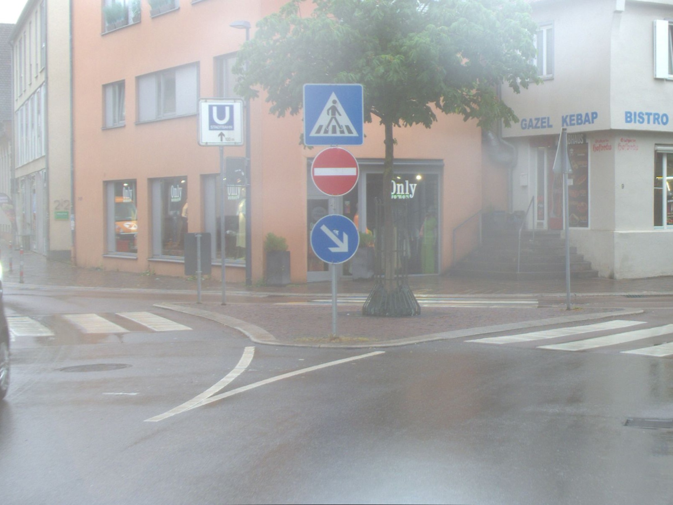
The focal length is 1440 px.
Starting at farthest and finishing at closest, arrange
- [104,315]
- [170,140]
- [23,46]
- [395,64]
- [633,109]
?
[23,46], [170,140], [633,109], [104,315], [395,64]

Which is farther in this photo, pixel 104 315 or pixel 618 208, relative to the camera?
pixel 618 208

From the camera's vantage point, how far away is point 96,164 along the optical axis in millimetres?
45341

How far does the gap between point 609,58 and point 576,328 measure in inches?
558

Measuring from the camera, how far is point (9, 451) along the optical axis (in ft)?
32.1

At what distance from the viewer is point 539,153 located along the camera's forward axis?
36273 millimetres

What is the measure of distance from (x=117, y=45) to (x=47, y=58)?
47.0 ft

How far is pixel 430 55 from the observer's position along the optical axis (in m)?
20.1

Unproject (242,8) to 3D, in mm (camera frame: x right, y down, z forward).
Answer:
(-2281, -5860, 34801)

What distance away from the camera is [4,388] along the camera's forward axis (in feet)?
41.7

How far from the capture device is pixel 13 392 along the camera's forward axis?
12.7 m

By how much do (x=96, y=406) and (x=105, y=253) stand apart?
3273cm

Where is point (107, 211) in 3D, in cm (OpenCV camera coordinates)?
(-703, -125, 4430)

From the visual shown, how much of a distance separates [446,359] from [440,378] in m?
1.59

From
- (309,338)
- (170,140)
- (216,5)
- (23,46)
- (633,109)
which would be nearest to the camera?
(309,338)

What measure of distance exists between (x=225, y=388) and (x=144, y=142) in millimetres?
28840

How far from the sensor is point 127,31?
42403mm

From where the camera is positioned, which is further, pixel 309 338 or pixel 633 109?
pixel 633 109

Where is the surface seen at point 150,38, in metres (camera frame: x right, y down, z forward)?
(-5.24, -5.99, 40.67)

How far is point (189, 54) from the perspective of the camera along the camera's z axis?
37.9 metres

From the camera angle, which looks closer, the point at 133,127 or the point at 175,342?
the point at 175,342

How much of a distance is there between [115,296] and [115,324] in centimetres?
735

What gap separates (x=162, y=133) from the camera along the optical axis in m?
39.9
